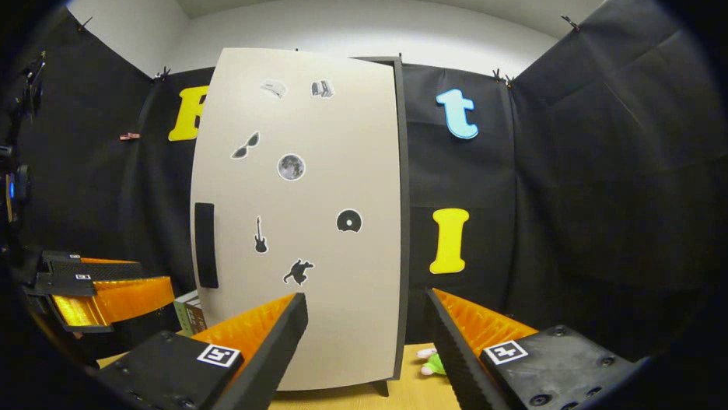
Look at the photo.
The depth of the point at column 426, row 176 is 97.2 cm.
Of the two, the point at column 246, row 322 and the point at column 443, row 237, the farther is the point at column 443, row 237.
Taking depth into account, the point at column 574, row 185 and the point at column 458, row 215 are 50.1 cm apart.
The point at column 508, row 94 sits 102.4 cm from the camera.
Along the camera's viewing axis, the point at column 458, row 215 is 98.1 cm out.
Depth comparison of the point at column 574, row 185 and the point at column 551, row 241: the farther is the point at column 551, row 241.
Taking depth into account, the point at column 508, row 94 and the point at column 426, row 176 are 72.2 cm apart.
The distance of the point at column 443, row 237 from the point at column 551, row 241 is about 46.3 cm.
